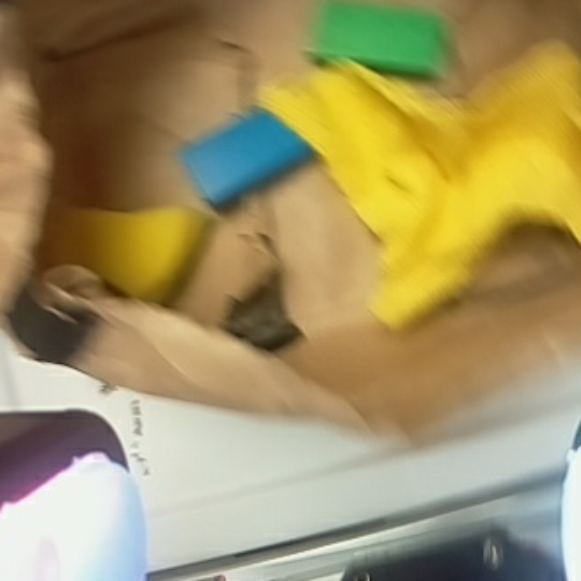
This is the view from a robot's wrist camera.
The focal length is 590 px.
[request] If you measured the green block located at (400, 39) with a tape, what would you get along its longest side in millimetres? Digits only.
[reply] 63
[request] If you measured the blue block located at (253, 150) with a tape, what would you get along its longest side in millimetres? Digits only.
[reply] 51
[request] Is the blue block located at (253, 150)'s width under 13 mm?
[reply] No.
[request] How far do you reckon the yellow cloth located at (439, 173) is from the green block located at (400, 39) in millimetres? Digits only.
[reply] 68
